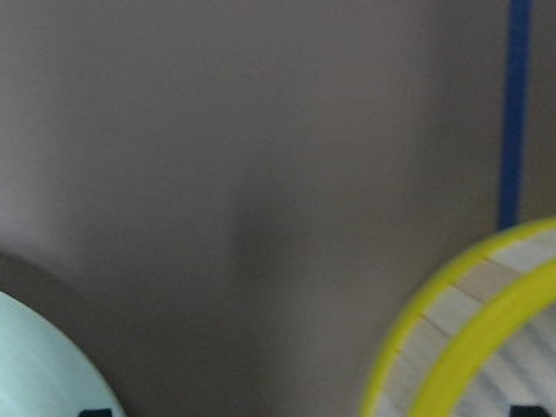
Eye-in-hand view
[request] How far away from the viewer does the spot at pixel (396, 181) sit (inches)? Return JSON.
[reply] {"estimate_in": 11.1}
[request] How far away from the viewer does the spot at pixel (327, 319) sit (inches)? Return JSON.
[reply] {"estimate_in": 11.2}
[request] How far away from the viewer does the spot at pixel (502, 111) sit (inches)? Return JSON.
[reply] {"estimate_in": 11.2}
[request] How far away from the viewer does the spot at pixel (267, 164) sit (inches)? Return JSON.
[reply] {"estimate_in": 10.9}
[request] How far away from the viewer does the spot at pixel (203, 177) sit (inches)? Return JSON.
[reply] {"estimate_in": 10.8}
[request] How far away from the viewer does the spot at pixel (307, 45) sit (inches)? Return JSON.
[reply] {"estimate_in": 10.8}
